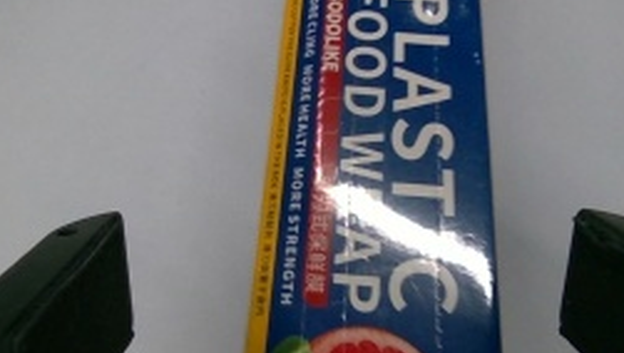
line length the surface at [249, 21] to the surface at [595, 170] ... 14 cm
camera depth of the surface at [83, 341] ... 7 cm
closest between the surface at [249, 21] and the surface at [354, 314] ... the surface at [354, 314]
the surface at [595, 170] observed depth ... 19 cm
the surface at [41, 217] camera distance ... 19 cm
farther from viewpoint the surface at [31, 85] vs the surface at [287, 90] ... the surface at [31, 85]
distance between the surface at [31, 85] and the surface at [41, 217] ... 6 cm
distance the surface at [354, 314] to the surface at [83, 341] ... 5 cm
